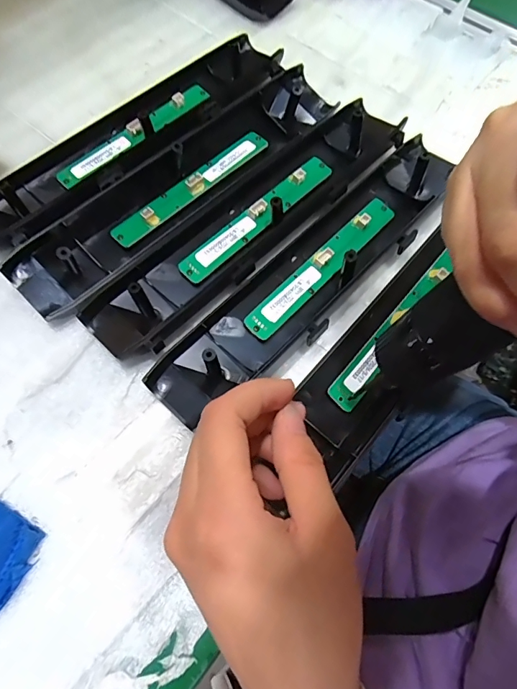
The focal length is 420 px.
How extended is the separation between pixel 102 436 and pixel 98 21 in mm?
383

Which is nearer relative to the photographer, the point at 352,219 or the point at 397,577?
the point at 352,219

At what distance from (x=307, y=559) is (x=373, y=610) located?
203 millimetres

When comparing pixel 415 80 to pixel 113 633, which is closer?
pixel 113 633

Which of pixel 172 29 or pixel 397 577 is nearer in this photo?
pixel 397 577

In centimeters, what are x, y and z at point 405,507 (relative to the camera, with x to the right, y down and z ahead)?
(12.9, 14.2, 36.6)

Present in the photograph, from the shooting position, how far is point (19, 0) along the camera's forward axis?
16.10 inches

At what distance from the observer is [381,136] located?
33.4 centimetres

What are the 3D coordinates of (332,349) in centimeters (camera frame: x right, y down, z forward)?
(4.8, 0.3, 27.1)

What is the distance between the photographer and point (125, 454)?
23.6 centimetres

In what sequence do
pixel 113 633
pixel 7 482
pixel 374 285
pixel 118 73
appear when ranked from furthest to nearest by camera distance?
pixel 118 73
pixel 374 285
pixel 7 482
pixel 113 633

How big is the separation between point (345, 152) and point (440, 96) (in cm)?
11.7

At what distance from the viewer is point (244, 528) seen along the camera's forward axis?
0.460ft

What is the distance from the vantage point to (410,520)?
0.352 metres

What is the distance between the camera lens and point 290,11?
40.3 cm

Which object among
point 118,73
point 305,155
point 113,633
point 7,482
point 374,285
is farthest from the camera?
point 118,73

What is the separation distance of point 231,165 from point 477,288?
0.236 metres

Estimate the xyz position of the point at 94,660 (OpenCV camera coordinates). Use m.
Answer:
(-0.078, 0.151, 0.200)

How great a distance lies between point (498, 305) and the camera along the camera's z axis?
0.129 meters

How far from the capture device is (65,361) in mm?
263

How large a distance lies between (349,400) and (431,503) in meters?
0.162

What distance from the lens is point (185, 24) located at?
395 mm

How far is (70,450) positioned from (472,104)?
1.346ft
